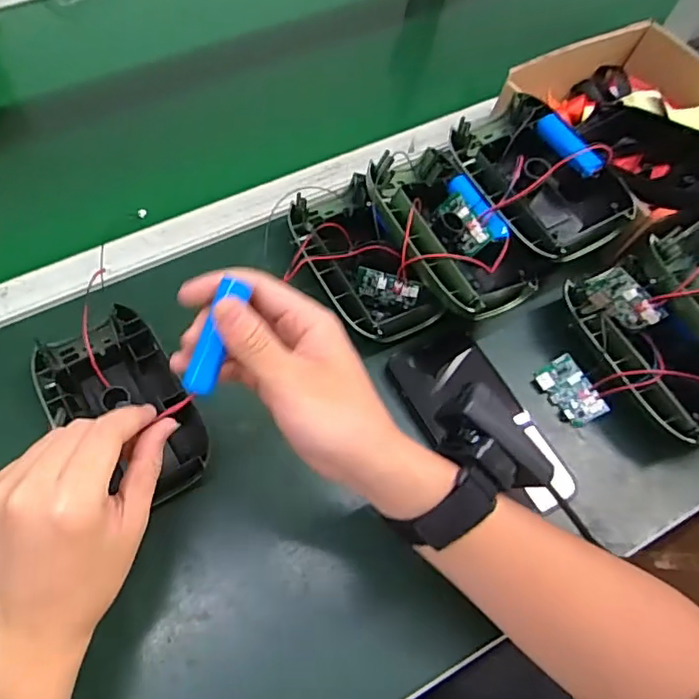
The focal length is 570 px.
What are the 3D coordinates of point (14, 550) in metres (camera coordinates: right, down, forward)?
(-0.164, 0.098, 0.250)

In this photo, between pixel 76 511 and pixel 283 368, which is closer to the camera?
pixel 76 511

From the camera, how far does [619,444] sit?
49.2cm

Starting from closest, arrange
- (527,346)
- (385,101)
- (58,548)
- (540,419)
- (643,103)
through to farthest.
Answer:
(58,548), (540,419), (527,346), (643,103), (385,101)

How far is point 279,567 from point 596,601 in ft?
0.649

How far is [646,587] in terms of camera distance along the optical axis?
0.354m

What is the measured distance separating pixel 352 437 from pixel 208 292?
0.372 feet

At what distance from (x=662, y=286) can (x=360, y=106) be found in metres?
0.812

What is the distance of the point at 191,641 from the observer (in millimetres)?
363

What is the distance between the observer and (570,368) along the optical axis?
49.6 cm

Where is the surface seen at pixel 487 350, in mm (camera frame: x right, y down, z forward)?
(114, 2, 509)

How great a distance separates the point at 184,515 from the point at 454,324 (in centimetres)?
27.1

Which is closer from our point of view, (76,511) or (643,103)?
(76,511)

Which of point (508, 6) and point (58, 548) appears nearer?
point (58, 548)

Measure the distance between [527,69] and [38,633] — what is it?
625mm

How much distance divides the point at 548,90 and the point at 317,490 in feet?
1.607

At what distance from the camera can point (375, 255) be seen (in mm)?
500

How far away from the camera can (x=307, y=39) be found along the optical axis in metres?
0.983

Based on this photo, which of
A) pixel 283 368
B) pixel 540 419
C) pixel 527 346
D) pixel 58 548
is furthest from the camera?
pixel 527 346

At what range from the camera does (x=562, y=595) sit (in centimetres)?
36.1

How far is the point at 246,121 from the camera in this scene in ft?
3.313

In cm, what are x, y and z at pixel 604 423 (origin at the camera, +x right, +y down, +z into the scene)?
(20.2, 6.2, 49.4)

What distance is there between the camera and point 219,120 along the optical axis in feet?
3.250
